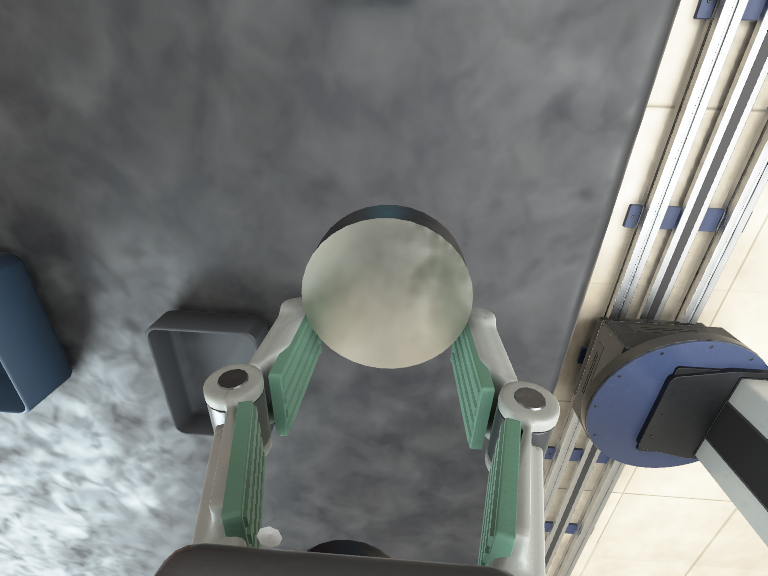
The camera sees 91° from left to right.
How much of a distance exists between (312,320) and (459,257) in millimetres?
53

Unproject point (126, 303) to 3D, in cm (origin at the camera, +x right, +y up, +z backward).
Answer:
(-22.0, -1.3, -32.0)

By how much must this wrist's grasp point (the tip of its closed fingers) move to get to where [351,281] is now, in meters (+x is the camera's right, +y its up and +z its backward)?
(-0.011, 0.024, 0.014)

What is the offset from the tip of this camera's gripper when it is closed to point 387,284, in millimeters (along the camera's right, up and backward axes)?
(1, 23, 14)

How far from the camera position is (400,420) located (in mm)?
365

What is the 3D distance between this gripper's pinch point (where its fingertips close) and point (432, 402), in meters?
0.24

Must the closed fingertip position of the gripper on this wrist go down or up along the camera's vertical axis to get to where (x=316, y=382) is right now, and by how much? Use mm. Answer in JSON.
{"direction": "down", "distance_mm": 66}

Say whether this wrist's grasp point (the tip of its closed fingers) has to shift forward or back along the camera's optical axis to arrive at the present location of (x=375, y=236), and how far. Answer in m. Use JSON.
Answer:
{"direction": "back", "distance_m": 0.022}

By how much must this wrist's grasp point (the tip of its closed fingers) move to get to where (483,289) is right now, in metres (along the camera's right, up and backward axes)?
(0.078, 0.021, -0.160)

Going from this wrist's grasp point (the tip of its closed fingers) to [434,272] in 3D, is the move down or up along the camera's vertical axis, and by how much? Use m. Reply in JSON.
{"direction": "up", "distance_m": 0.027}

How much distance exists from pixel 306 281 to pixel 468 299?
0.173ft

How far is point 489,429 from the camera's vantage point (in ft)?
0.37

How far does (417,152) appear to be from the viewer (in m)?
0.25

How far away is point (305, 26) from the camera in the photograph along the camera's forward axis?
0.727 ft

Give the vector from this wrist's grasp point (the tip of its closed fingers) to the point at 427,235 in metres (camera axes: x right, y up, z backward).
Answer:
(0.013, 0.038, 0.023)

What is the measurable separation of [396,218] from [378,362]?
54mm

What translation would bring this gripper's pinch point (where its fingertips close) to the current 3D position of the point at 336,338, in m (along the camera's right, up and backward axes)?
(-0.017, 0.004, 0.003)

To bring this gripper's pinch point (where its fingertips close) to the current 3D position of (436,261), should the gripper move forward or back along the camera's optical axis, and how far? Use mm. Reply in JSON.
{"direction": "back", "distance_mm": 19}

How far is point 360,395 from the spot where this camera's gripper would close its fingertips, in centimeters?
23.4

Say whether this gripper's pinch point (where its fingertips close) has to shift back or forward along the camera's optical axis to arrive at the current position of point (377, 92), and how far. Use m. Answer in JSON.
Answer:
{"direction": "forward", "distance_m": 0.101}
